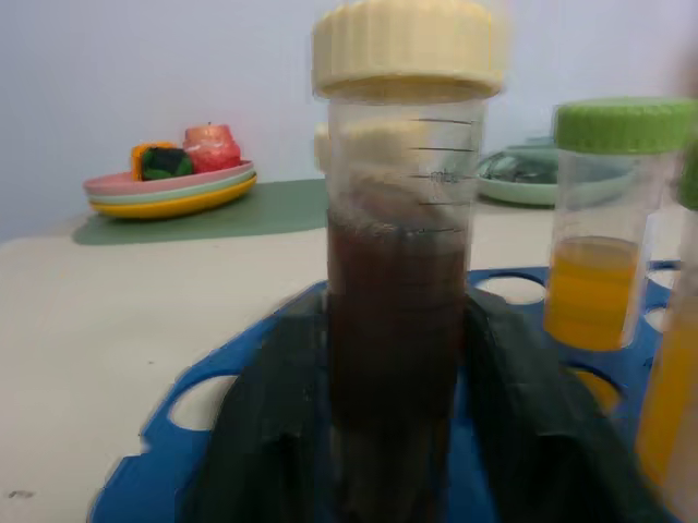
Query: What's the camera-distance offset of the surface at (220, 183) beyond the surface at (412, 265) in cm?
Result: around 39.8 cm
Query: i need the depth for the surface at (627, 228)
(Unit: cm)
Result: around 12.1 cm
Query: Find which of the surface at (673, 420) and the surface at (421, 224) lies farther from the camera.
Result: the surface at (673, 420)
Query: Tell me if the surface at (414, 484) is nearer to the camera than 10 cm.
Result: yes
